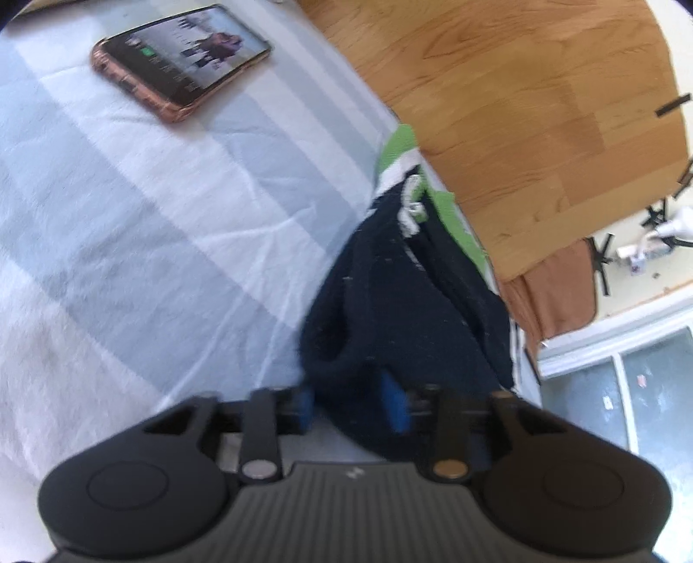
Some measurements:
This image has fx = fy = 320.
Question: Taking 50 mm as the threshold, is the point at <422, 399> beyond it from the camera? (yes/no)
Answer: yes

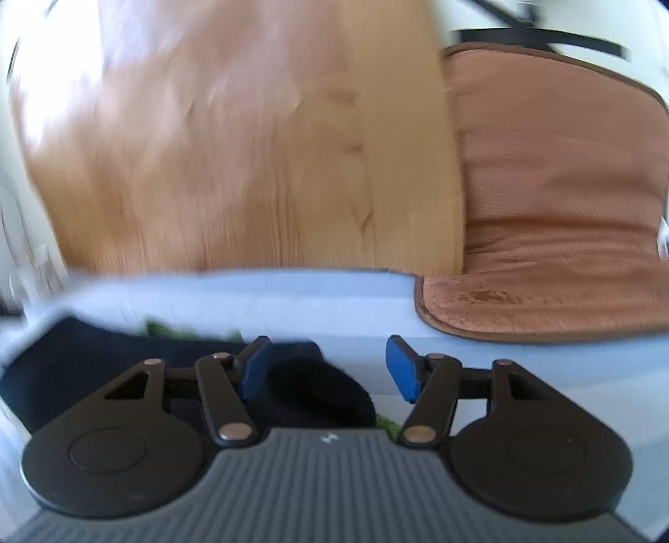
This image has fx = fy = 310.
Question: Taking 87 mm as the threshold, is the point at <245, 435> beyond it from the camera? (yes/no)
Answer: no

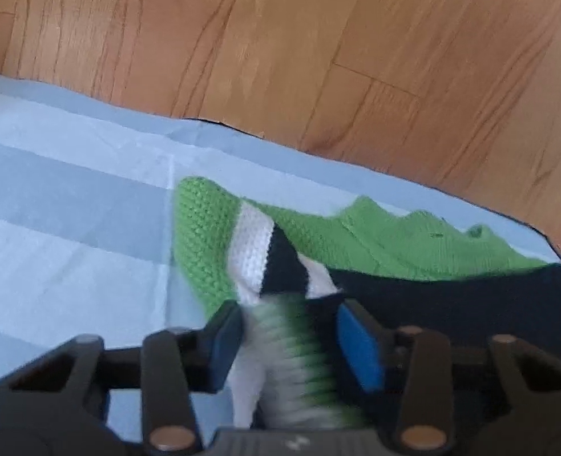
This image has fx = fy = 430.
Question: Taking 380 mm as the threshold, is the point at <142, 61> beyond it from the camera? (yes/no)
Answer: no

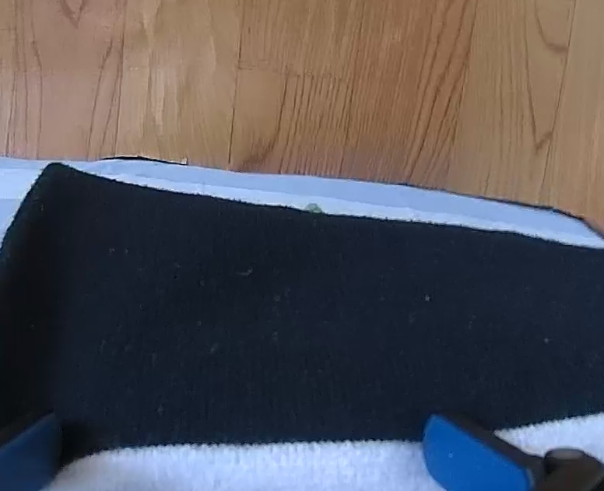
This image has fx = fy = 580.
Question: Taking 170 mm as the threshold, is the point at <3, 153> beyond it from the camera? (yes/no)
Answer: yes

